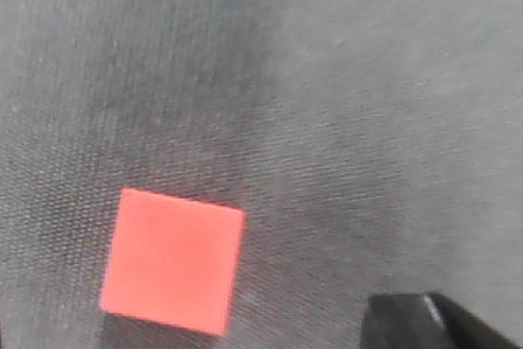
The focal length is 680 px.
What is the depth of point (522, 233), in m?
0.214
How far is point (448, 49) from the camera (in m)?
0.221
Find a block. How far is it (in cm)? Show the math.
Position in the image: (174, 260)
Endpoints: (110, 248), (236, 274)
Span in the image = √((236 - 110)² + (274 - 248)²) = 129 px
Actual span ≈ 3.5 cm
Distance from the camera = focal length · actual span / span in the image = 680 · 3.5 / 129 = 18.4 cm
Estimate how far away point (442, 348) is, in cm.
9.8
